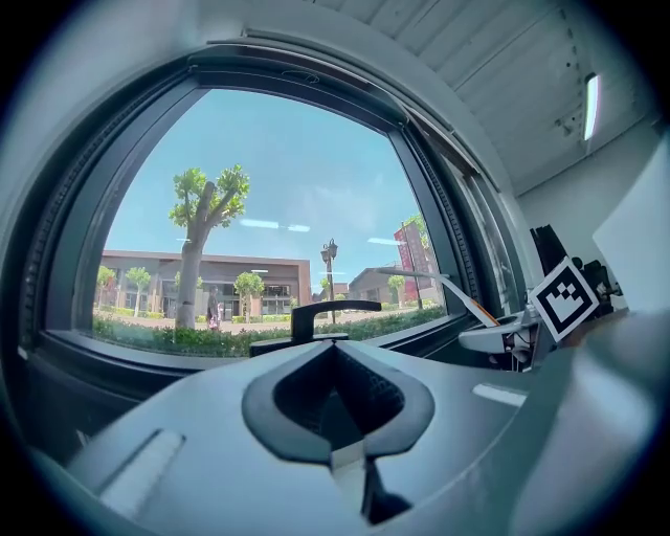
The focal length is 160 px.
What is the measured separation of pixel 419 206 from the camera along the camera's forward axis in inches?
17.91

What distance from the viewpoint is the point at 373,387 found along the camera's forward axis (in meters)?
0.065

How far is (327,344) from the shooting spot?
96 millimetres

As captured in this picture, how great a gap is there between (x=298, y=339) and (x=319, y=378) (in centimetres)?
8.6

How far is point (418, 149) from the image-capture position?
17.70 inches

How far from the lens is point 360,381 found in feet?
0.241

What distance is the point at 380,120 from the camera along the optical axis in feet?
1.563

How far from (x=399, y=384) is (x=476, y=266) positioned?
431 millimetres

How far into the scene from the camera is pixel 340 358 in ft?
0.296

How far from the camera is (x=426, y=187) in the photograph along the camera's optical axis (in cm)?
42.6

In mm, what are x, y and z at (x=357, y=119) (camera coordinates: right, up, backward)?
(88, 565, -493)

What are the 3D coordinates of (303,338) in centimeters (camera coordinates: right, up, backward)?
(-3.5, -8.3, -16.6)

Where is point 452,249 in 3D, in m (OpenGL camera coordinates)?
(0.305, 0.037, -0.357)

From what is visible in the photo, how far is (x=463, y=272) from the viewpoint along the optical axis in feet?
1.087
